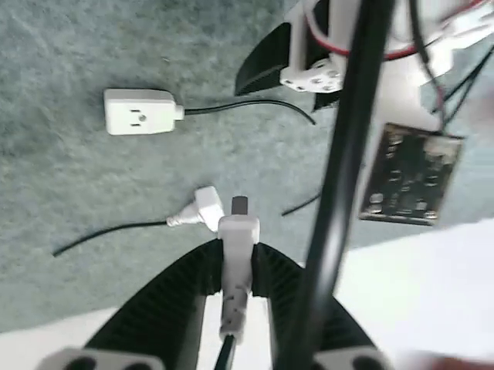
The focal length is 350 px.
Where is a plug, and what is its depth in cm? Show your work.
Pixel: (134, 112)
Edges: (105, 111), (183, 111)
Size in pixels = 183 − 105 = 78 px
True size ≈ 5.9 cm
Distance = focal length × true size ÷ size in pixels = 350 × 5.9 ÷ 78 = 26.5 cm
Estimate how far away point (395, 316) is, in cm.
50.9
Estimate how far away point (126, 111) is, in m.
0.257
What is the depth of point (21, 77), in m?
0.236
